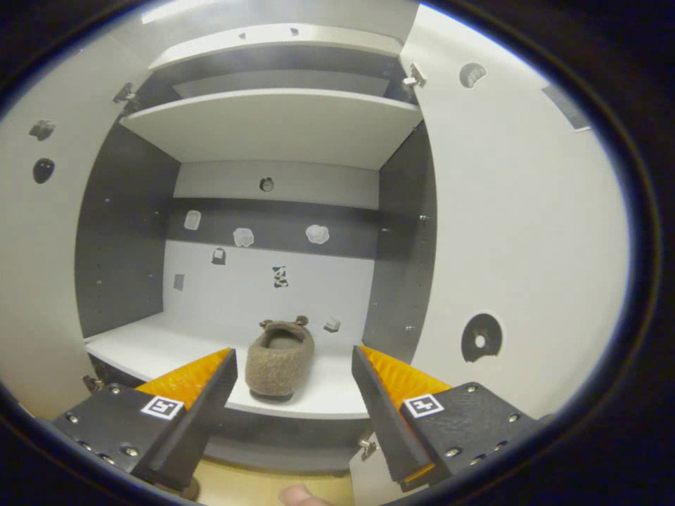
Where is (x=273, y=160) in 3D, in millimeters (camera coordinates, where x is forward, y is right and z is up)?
(466, -139, 245)

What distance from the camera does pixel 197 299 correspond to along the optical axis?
451 millimetres

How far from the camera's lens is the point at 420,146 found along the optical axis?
28.4 cm

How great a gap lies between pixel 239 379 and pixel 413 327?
0.256m

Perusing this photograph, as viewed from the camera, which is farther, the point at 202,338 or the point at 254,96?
the point at 202,338

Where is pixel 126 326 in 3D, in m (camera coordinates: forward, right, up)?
(0.286, -0.422, -0.174)

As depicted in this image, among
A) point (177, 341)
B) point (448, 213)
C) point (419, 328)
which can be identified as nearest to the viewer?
point (448, 213)

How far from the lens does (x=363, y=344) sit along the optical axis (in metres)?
0.466

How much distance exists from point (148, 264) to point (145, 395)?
463 mm

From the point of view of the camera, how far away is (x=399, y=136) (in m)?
0.340

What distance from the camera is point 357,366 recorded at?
0.133m

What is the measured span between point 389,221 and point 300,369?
1.057 ft

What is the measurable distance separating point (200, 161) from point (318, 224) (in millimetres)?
342

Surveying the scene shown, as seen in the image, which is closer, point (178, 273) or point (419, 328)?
point (419, 328)

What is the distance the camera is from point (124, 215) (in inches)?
10.68

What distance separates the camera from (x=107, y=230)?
228mm

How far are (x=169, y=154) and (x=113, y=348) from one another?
1.560ft

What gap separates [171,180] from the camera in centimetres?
41.2

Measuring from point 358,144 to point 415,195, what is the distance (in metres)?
0.172

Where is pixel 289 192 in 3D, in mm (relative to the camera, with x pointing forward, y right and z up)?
(476, -103, 154)

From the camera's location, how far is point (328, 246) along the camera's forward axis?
1.586 feet

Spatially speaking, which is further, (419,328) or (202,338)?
(202,338)

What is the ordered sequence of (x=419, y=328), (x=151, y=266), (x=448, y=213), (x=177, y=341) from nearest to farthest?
(x=448, y=213)
(x=419, y=328)
(x=177, y=341)
(x=151, y=266)
